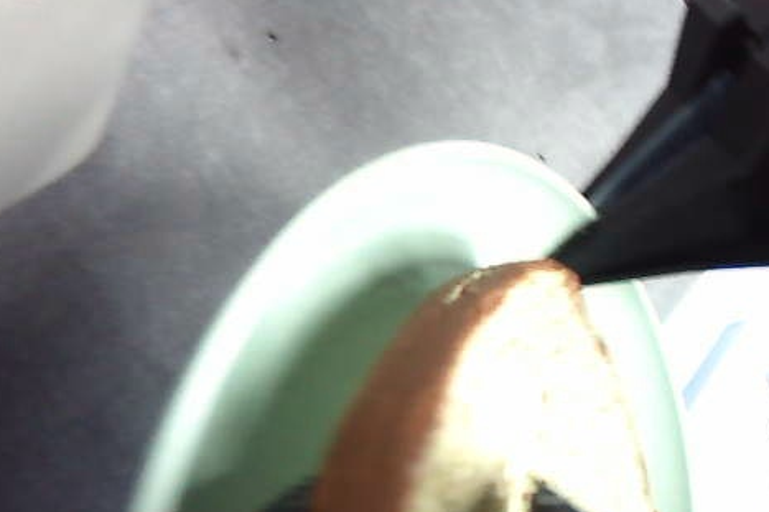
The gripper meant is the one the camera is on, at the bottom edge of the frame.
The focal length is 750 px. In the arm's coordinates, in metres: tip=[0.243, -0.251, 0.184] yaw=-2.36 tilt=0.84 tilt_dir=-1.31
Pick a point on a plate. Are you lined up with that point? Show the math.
Plate: pixel (295, 318)
Going straight down, the gripper lands at: (421, 502)
Gap right in the image ≈ -0.022 m
Gap up in the image ≈ 0.036 m
Image right, in the arm's axes = (cos(yaw), sin(yaw)) = (cos(-2.36), sin(-2.36)) = (-0.710, -0.704)
Image up, in the arm's axes = (-sin(yaw), cos(yaw)) = (0.704, -0.710)
Move = gap right · image right + gap up · image up = -0.022 · (-0.710, -0.704) + 0.036 · (0.704, -0.710) = (0.041, -0.010) m
New position = tip + move = (0.243, -0.251) + (0.041, -0.010) = (0.284, -0.261) m
Distance to move = √(0.041² + (-0.010)²) = 0.042 m
Lined up (within 0.02 m)? 0.042 ≥ 0.02, so no
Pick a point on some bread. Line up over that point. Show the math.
Bread: pixel (493, 417)
Going straight down, the gripper lands at: (421, 502)
Gap right in the image ≈ 0.002 m
Gap up in the image ≈ 0.012 m
Image right, in the arm's axes = (cos(yaw), sin(yaw)) = (cos(-2.36), sin(-2.36)) = (-0.710, -0.704)
Image up, in the arm's axes = (-sin(yaw), cos(yaw)) = (0.704, -0.710)
Move = gap right · image right + gap up · image up = 0.002 · (-0.710, -0.704) + 0.012 · (0.704, -0.710) = (0.007, -0.010) m
New position = tip + move = (0.243, -0.251) + (0.007, -0.010) = (0.250, -0.261) m
Distance to move = √(0.007² + (-0.010)²) = 0.012 m
Already lined up (within 0.02 m)? 0.012 < 0.02, so yes
